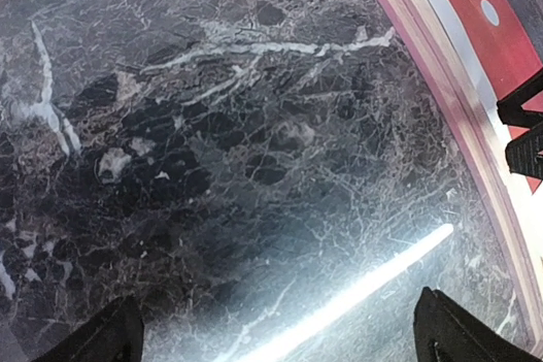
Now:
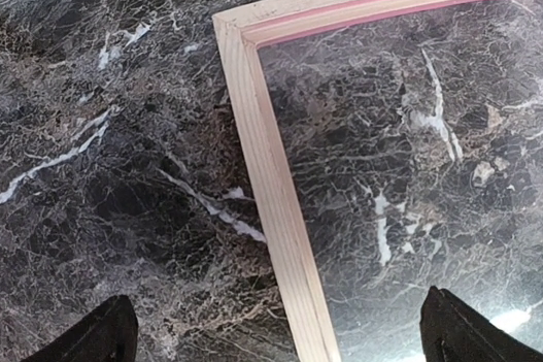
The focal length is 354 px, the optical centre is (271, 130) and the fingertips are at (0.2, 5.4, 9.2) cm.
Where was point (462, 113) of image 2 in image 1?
[78, 91]
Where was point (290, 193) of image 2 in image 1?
out of view
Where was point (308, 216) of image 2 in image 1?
out of view
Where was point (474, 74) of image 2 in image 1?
[99, 36]
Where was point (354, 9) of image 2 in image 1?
out of view
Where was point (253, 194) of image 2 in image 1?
out of view
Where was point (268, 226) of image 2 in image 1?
out of view
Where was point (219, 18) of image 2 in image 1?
out of view
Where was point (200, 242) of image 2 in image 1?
out of view
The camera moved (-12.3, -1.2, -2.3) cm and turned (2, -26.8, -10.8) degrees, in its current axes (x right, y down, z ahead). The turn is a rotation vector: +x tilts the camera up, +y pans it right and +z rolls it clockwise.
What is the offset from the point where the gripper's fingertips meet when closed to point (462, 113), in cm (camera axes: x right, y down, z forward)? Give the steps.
Same point in image 1: (78, 91)
Lens distortion: too large to triangulate
Estimated depth ~ 19.0 cm
Right of the camera ~ 11.4 cm
Down from the camera ~ -1.0 cm
From the fingertips = (right, down, depth) - fingertips = (11.4, -1.0, 19.0) - (0.2, 5.4, 9.2) = (11.2, -6.4, 9.8) cm
Would the fingertips close on that exact spot? no
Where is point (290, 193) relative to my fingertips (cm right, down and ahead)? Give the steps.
Same point in image 1: out of view, so can't triangulate
Estimated depth ~ 17.4 cm
Right of the camera = (x - centre x) * depth / focal length = (290 - 271) * 17.4 / 354 = 0.9 cm
Down from the camera = (y - centre y) * depth / focal length = (193 - 130) * 17.4 / 354 = 3.1 cm
From the fingertips = (right, down, depth) - fingertips = (0.9, 3.1, 17.4) - (0.2, 5.4, 9.2) = (0.7, -2.3, 8.2) cm
Would the fingertips close on that exact spot? no
